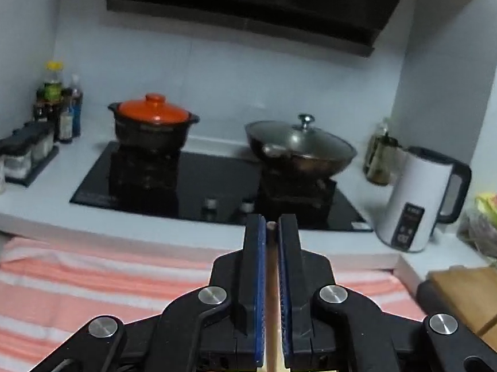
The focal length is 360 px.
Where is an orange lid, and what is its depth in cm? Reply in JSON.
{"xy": [151, 108], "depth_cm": 87.4}
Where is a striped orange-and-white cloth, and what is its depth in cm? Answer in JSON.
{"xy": [46, 292], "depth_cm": 49.1}
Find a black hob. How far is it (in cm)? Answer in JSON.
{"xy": [186, 186], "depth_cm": 91.9}
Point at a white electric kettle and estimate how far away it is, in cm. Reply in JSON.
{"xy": [412, 214], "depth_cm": 77.4}
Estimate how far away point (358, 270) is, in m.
0.774
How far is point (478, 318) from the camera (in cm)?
52.7
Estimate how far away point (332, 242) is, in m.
0.799
